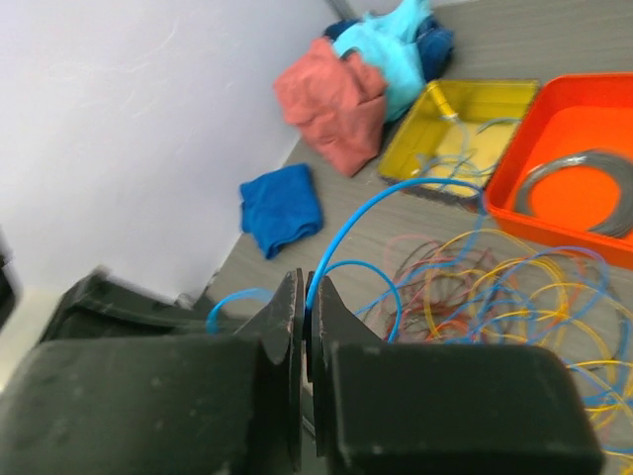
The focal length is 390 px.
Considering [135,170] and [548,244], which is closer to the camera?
[548,244]

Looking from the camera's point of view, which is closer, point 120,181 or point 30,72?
point 30,72

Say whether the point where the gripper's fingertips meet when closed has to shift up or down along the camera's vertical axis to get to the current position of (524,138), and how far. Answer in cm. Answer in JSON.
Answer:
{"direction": "up", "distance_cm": 13.5}

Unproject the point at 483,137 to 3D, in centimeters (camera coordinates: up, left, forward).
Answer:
(14.0, -23.2, 54.1)

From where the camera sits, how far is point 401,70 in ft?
1.946

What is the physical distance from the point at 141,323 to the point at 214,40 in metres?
0.671

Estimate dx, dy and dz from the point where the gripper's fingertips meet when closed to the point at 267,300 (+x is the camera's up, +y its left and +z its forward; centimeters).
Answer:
(-9.0, 8.3, 51.2)

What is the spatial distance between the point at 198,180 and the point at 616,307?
0.698 meters

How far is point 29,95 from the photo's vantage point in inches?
22.77

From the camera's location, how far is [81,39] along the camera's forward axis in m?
0.598

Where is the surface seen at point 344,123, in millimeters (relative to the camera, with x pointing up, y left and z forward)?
(177, -42, 602)

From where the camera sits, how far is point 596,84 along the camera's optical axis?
423 millimetres

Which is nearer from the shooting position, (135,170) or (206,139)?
(135,170)

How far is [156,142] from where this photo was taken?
0.713 metres

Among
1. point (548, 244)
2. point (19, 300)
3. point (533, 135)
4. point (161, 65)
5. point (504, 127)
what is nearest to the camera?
point (19, 300)

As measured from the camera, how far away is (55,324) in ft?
0.628

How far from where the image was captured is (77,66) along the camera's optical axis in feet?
1.986

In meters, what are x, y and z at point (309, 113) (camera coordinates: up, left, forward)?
(0.203, 0.014, 0.636)

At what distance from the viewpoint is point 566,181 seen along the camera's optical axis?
438mm

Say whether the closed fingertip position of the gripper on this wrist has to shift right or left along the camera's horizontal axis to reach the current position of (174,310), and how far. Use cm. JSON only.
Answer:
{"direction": "left", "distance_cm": 7.9}

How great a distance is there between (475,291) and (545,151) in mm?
193

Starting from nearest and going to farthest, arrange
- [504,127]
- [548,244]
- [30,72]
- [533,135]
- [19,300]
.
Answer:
[19,300] < [548,244] < [533,135] < [504,127] < [30,72]

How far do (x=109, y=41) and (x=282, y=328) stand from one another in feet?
2.335

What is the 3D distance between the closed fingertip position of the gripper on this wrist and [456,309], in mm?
349

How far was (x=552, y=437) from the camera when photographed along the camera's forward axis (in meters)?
0.030

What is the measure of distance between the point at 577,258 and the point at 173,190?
0.670m

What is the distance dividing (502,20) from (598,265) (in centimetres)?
44.0
